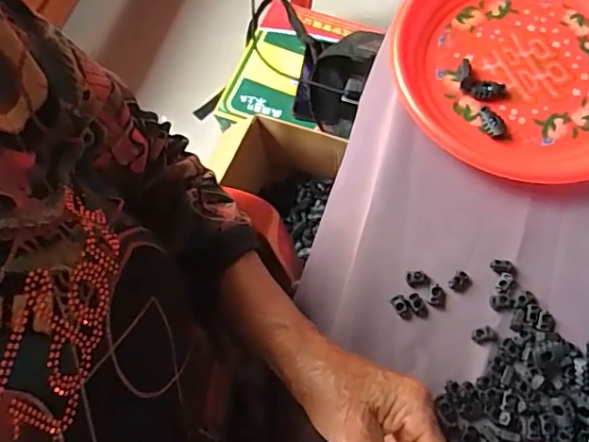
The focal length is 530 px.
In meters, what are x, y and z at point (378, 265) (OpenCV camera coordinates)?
(0.065, 0.034, 0.397)

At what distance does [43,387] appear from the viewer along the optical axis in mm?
199

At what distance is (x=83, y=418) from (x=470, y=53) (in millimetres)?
403

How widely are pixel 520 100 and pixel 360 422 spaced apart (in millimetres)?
297

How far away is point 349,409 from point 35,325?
0.17 meters

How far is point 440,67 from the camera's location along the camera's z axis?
0.45m

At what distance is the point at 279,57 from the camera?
1013 mm

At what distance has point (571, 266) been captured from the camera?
376 millimetres

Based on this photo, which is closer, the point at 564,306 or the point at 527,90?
the point at 564,306

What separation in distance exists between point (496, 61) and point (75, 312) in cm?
38.8

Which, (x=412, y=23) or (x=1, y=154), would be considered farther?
(x=412, y=23)

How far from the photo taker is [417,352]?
367 mm

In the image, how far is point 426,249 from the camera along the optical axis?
0.39 m

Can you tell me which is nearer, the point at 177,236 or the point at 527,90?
the point at 177,236

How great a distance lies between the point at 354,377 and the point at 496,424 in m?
0.12

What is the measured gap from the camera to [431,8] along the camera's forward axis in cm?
46.9

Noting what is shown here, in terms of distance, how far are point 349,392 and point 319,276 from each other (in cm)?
14.0

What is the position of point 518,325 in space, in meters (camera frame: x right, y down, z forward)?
(0.160, 0.074, 0.363)

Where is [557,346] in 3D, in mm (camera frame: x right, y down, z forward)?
(178, 84, 344)

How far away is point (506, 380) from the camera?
35.1 cm

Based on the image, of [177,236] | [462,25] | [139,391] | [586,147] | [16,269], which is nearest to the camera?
[16,269]

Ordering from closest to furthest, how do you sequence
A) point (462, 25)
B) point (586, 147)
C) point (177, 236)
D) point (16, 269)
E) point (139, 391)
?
point (16, 269) → point (139, 391) → point (177, 236) → point (586, 147) → point (462, 25)

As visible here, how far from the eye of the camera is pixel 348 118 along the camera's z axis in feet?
3.09
